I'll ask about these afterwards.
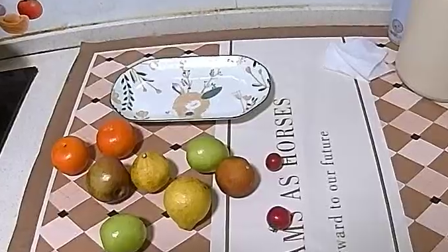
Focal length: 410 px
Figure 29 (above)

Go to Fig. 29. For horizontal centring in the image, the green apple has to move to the right.
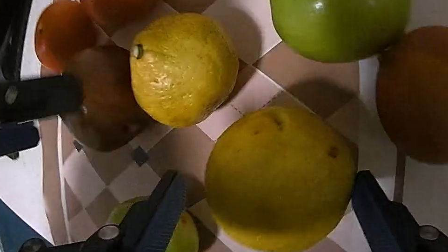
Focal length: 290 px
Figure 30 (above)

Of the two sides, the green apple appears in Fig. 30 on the right.
